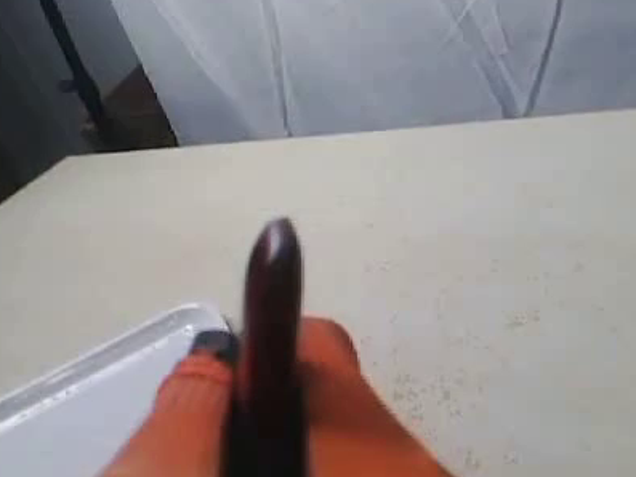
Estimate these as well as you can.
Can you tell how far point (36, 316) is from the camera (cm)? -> 63.5 cm.
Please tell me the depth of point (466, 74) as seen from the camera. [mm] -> 779 mm.
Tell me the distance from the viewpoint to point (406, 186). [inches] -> 23.4 in.
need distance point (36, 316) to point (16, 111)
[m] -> 1.212 m.
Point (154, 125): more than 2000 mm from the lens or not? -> No.
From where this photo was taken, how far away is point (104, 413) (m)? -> 0.484 m.
